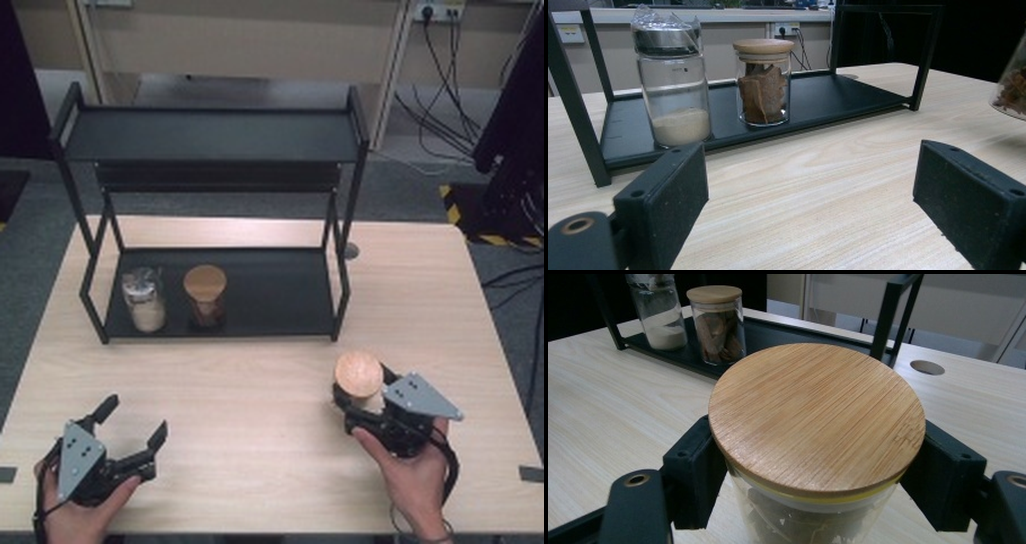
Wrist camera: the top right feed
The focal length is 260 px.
3D distance between the surface at [615, 28] and the white-powder jar at pixel [673, 80]: 145.5 cm
depth to the surface at [646, 40]: 20.9 cm
line length the bamboo-lidded jar at pixel [763, 80] to the black rack at pixel [824, 98]: 14.0 cm
less depth (the black rack at pixel [824, 98] vs the surface at [721, 265]): the surface at [721, 265]
the white-powder jar at pixel [673, 80] depth value: 22.4 cm
the surface at [721, 265] to the surface at [912, 60] dist: 147.5 cm
camera range to the bamboo-lidded jar at pixel [763, 80]: 28.1 cm
range offset the surface at [912, 60] behind the surface at [778, 237]: 119.8 cm
